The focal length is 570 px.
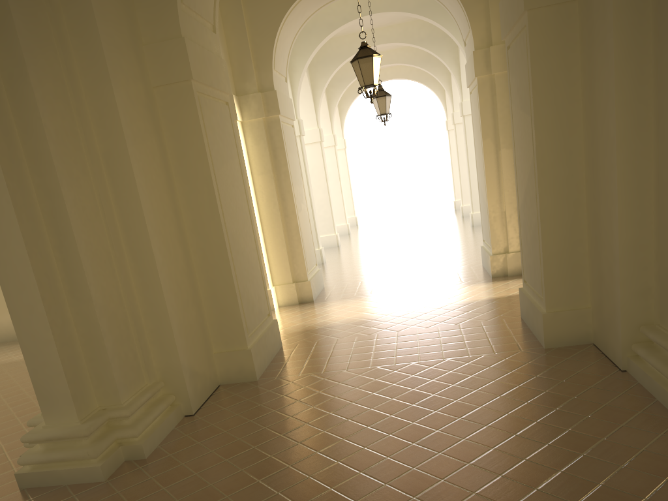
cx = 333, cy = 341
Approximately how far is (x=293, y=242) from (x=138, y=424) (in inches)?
252

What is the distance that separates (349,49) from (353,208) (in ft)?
31.0

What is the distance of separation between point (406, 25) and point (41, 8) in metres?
15.4

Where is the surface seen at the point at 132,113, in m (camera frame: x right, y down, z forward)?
(-2.06, -2.32, 5.83)

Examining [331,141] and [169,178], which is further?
[331,141]

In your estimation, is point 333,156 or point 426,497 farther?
point 333,156

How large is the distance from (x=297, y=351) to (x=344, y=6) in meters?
10.8

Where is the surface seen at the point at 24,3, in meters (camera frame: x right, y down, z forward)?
(-2.64, -2.88, 4.87)

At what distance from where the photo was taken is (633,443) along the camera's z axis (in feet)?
14.2

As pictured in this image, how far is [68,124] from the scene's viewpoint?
5.30 m

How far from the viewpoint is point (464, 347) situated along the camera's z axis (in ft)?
23.6

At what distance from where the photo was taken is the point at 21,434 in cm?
673

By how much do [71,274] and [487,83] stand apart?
799 cm

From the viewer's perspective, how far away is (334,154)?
2301cm

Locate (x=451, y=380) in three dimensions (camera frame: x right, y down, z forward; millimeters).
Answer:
(1266, 422, 6177)

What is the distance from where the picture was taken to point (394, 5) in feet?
47.5

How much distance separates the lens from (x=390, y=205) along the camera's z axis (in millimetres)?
38283

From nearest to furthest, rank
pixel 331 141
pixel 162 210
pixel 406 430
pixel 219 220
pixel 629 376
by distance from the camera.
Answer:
pixel 406 430
pixel 629 376
pixel 162 210
pixel 219 220
pixel 331 141

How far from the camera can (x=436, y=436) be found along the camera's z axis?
4979mm

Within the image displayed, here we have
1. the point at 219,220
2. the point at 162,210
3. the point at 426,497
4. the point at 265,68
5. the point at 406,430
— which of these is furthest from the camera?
the point at 265,68

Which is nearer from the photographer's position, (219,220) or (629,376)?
(629,376)

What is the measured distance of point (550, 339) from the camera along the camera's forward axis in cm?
662

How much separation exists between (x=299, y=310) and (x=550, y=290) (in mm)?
5364
